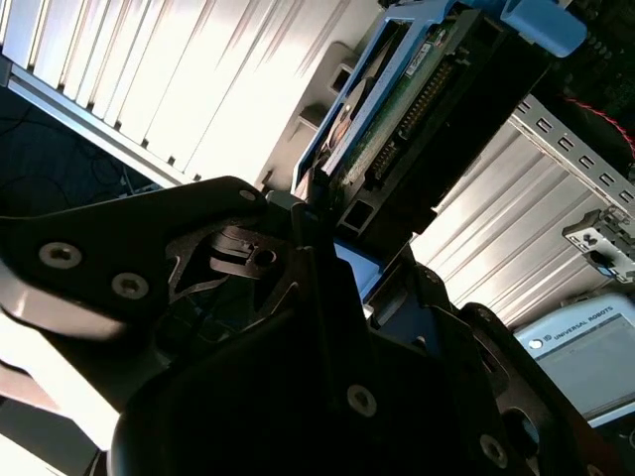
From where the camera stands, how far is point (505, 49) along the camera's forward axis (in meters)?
0.105

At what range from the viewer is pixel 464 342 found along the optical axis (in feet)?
0.320

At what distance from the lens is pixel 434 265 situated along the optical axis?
544 millimetres

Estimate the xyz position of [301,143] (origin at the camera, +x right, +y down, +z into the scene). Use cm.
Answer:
(-1.8, -11.2, 47.3)

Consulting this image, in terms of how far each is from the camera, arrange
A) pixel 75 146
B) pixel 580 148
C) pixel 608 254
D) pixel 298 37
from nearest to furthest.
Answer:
pixel 580 148, pixel 608 254, pixel 298 37, pixel 75 146

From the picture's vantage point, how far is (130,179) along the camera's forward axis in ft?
4.901

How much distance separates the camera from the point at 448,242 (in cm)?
52.5

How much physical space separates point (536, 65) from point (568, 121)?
0.223m

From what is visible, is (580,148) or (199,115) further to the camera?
(199,115)

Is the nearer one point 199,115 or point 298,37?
point 298,37

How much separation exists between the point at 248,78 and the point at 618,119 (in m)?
0.403

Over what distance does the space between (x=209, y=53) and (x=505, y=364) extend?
453 millimetres

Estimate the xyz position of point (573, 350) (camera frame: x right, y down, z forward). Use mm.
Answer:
(363, 161, 546)

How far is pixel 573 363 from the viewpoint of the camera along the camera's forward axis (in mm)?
561

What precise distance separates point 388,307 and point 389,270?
0.015 m

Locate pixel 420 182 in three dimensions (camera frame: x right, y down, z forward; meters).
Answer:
(0.032, -0.016, 0.120)

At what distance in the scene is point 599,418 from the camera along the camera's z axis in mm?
624

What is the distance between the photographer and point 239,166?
20.14 inches

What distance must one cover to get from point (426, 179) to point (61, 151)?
169.9 centimetres

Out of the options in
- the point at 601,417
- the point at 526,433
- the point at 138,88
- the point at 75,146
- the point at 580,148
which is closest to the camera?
the point at 526,433

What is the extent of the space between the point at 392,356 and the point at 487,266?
0.498 metres

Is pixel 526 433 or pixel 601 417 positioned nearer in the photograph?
pixel 526 433

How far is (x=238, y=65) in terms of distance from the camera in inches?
17.73
